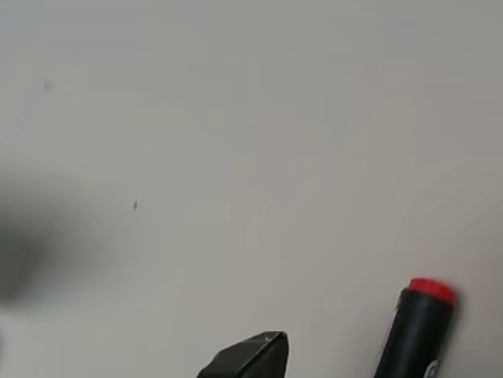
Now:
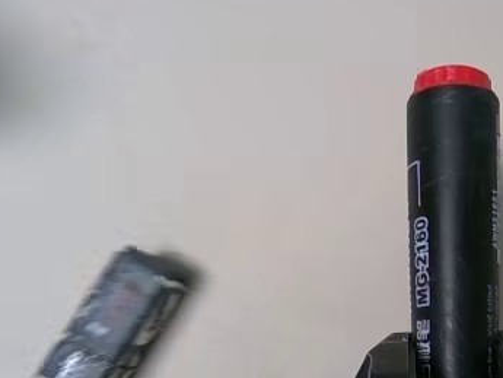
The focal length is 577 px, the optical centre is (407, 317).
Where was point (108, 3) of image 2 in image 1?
[156, 174]
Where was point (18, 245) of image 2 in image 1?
out of view
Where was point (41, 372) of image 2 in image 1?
out of view
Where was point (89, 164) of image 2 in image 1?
[156, 312]
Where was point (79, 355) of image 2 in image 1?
out of view
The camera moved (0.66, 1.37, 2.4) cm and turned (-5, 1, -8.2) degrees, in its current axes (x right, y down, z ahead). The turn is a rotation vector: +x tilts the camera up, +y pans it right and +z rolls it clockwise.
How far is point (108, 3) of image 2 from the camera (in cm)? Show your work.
Match in image 1: (156, 174)
Lens distortion: small
Corrected for the turn = (156, 174) rotated by (5, -1, 8.2) degrees = (164, 81)
Parallax in y = 81 - 3 = 78 px
Pixels from centre = 81 - 317 = -236 px
Depth = (focal length * move down - pixels from centre * move ahead) / parallax = (577 * 1.37 - (-236) * 2.4) / 78 = (790.49 - (-566.4)) / 78 = 1356.89 / 78 = 17.4 cm
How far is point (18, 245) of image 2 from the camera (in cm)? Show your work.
Match in image 1: out of view, so can't triangulate
Depth by eye: about 15.9 cm
